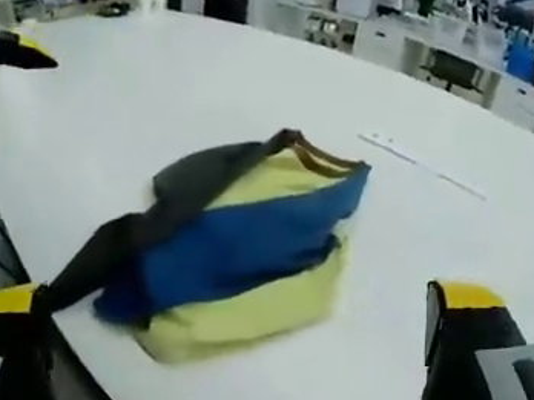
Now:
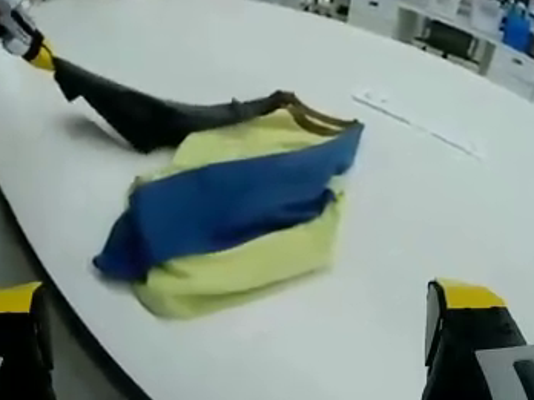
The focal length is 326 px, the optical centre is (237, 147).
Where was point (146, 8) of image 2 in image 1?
[153, 35]
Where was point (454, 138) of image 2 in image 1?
[460, 178]
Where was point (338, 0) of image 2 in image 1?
[343, 29]
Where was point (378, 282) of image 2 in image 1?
[380, 330]
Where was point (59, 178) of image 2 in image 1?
[61, 213]
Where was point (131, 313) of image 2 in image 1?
[132, 358]
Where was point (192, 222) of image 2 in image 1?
[196, 269]
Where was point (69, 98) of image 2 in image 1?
moved
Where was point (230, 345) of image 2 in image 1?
[231, 392]
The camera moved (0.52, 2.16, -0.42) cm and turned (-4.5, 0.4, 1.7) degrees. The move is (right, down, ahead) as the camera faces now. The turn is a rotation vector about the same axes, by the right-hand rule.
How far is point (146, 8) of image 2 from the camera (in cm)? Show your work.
Same point in image 1: (153, 35)
Lens distortion: too large to triangulate
Depth by eye ≈ 113.3 cm
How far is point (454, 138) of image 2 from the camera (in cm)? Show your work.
Same point in image 1: (460, 178)
Lens distortion: too large to triangulate
Depth by eye ≈ 51.0 cm
